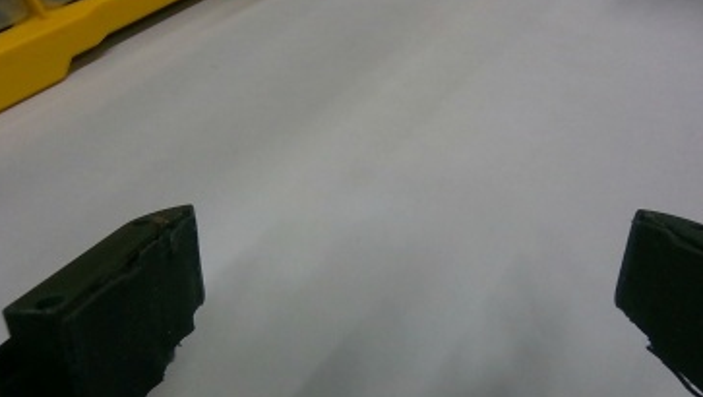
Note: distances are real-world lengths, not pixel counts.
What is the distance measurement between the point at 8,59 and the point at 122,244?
18.9 centimetres

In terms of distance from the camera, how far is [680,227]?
0.074 meters

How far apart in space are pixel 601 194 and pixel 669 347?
0.358ft

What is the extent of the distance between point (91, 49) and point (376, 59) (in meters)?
0.157

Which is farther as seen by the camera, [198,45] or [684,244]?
[198,45]

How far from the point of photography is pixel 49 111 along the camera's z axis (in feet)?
0.679

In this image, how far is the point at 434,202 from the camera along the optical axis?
0.168 m

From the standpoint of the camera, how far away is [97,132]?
197mm

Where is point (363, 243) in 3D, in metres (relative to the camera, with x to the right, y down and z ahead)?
(0.005, 0.017, 0.157)

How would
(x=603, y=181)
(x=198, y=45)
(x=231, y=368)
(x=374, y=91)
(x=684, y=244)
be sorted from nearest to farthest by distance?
(x=684, y=244) < (x=231, y=368) < (x=603, y=181) < (x=374, y=91) < (x=198, y=45)

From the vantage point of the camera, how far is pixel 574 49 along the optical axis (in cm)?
23.3

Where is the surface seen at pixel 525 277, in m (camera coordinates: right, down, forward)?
(0.062, 0.028, 0.147)

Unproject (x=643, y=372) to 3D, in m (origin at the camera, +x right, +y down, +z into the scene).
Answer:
(0.092, 0.055, 0.126)

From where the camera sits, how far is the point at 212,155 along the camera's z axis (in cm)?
18.6

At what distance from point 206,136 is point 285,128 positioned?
0.036 metres

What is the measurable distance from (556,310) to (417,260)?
50mm

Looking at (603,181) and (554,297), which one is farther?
(603,181)

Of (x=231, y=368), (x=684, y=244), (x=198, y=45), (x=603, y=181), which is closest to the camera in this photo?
(x=684, y=244)

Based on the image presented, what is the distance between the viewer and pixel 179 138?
0.194 metres

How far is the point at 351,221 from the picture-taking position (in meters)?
0.163

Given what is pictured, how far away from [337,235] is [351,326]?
3.6 centimetres

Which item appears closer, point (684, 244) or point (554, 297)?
point (684, 244)

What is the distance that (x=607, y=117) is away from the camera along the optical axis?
19.8 centimetres
